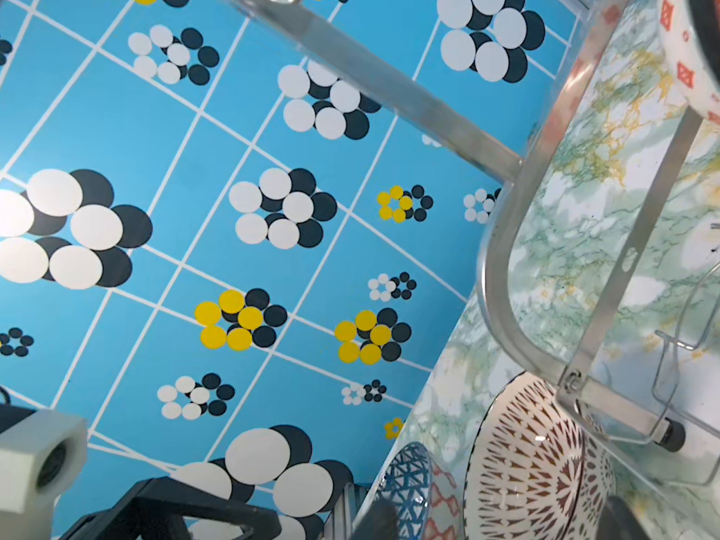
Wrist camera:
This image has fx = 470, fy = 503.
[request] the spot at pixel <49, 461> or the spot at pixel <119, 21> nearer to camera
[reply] spot at pixel <49, 461>
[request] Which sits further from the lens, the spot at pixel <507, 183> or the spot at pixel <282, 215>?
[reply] spot at pixel <282, 215>
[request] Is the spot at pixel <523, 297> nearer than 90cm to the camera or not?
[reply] Yes.
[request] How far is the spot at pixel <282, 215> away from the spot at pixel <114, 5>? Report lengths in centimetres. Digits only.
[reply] 26.0
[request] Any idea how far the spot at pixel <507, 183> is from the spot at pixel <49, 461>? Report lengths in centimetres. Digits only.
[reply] 23.8
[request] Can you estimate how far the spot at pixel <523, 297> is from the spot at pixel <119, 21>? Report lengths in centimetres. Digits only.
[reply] 51.0
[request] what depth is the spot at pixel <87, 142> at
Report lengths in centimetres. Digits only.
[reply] 60.3
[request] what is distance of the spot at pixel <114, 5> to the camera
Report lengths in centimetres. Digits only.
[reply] 57.1
